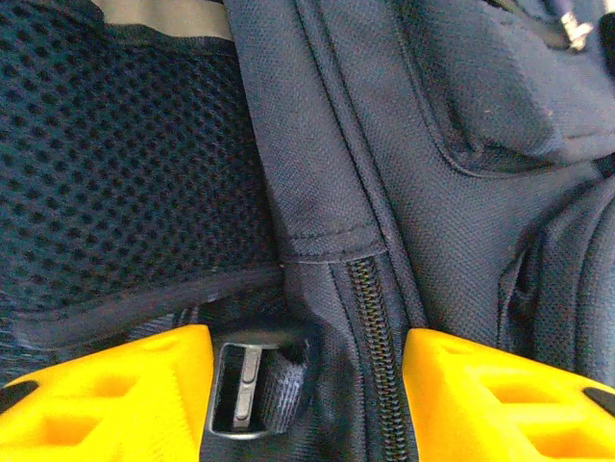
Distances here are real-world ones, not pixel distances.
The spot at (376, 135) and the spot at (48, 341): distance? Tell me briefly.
~8.6 centimeters
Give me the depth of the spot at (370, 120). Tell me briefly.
9.1 centimeters, roughly.
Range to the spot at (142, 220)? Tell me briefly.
I'd say 9.3 centimeters.
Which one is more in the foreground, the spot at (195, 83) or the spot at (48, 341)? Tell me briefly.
It looks like the spot at (48, 341) is nearer.
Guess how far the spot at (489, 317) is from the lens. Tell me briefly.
It's about 9.5 centimeters away.
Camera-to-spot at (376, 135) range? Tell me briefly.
Maybe 9.2 centimeters.
